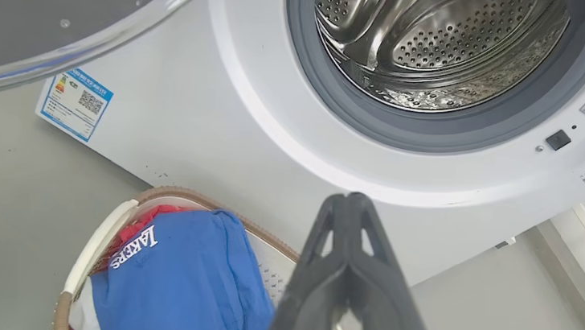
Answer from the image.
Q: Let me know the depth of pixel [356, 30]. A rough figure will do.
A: 82 cm
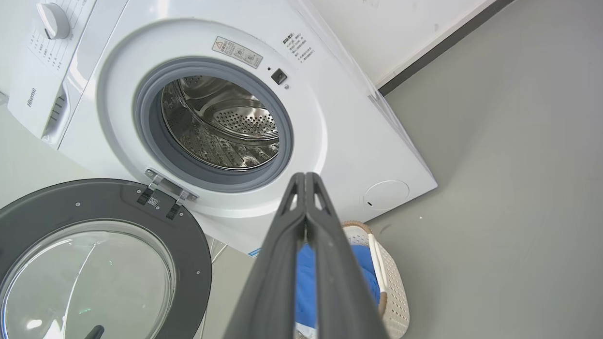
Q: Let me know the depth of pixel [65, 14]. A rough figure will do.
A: 38 cm
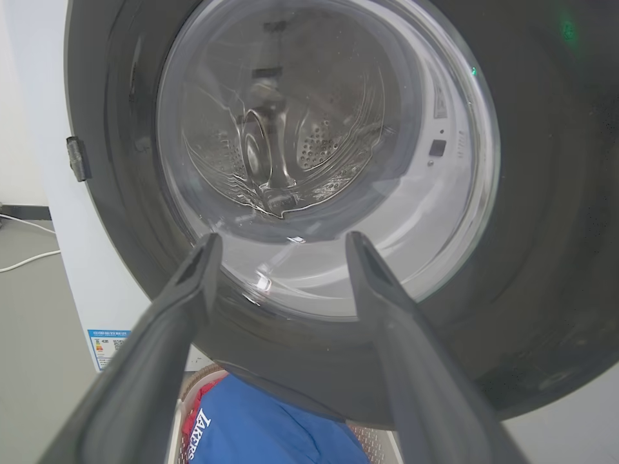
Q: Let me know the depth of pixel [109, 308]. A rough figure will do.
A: 48 cm
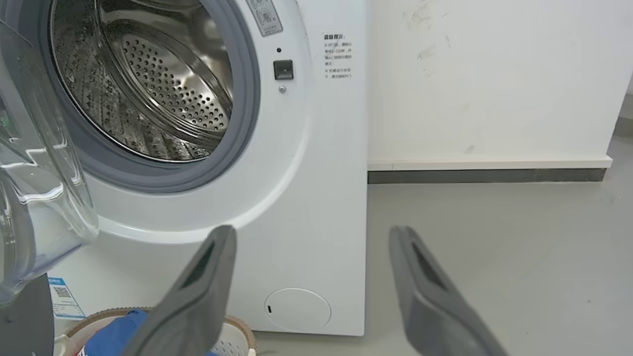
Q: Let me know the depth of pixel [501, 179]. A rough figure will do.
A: 116 cm
